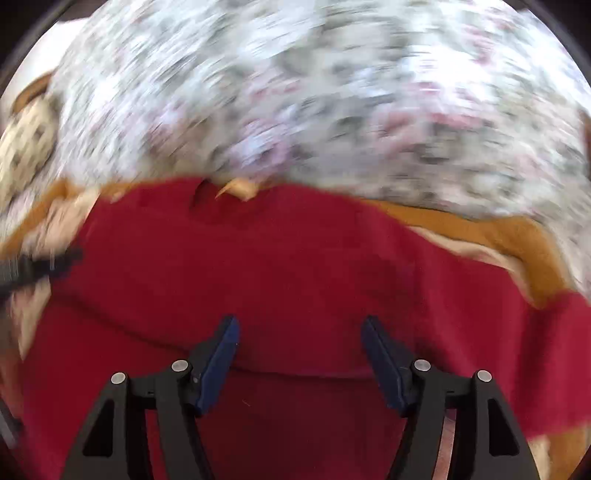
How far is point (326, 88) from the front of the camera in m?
0.20

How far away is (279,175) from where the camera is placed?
0.844 ft

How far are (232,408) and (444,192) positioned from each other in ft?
0.96

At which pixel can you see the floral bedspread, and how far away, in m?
(314, 92), 0.204 m

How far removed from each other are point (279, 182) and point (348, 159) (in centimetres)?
8.6

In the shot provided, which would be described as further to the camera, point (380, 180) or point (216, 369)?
point (380, 180)

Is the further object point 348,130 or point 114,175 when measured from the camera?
point 114,175

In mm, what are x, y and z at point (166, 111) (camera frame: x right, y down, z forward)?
(-191, -218, 239)

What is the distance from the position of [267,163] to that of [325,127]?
8.1 centimetres

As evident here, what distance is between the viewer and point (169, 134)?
0.25m

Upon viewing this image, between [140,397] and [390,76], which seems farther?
[390,76]

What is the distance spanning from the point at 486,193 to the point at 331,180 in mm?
196

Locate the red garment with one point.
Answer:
(277, 266)

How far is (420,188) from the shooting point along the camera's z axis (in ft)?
0.73

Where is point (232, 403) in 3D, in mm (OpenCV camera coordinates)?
(-43, 93, 125)

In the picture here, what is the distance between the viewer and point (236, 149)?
25.0 cm

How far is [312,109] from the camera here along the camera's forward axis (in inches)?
8.39

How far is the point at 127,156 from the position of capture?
0.28m

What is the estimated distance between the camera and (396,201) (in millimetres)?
242
